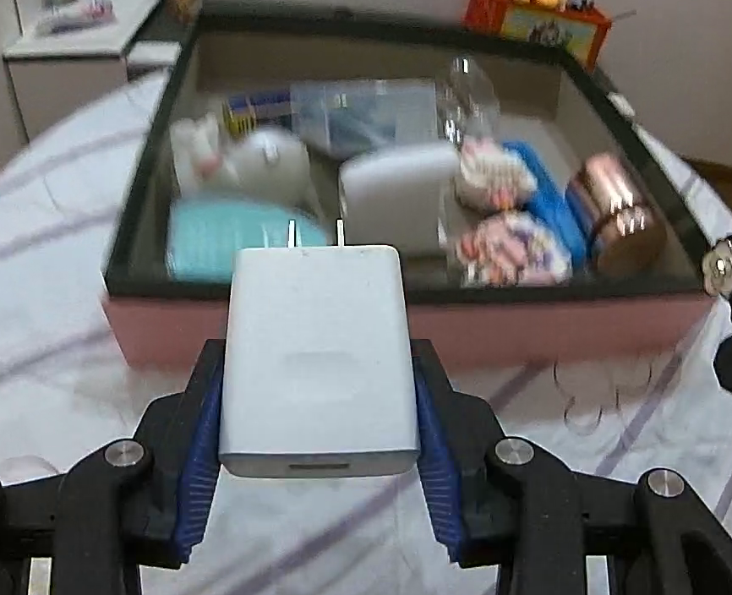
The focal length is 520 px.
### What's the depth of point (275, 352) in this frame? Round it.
Depth: 4 in.

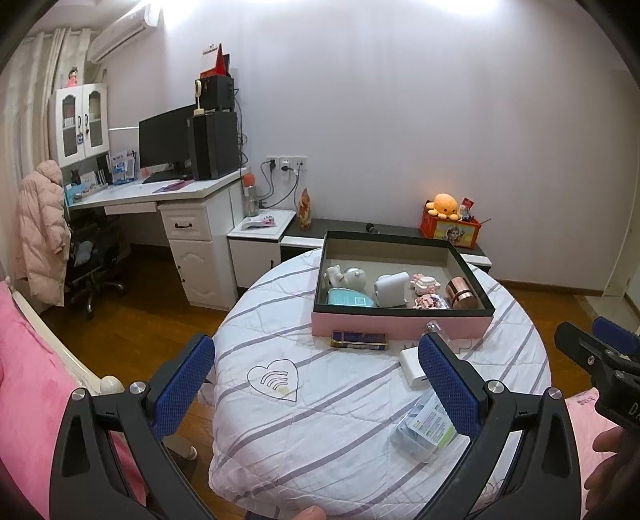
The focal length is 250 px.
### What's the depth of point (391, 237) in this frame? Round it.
Depth: 20 in.

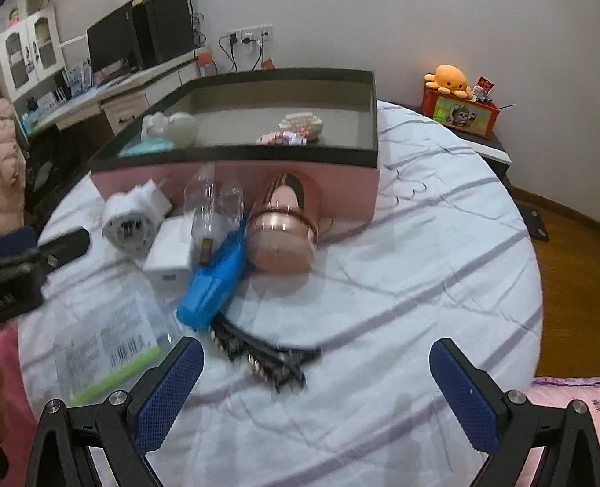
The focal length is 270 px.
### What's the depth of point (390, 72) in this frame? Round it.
Depth: 41 in.

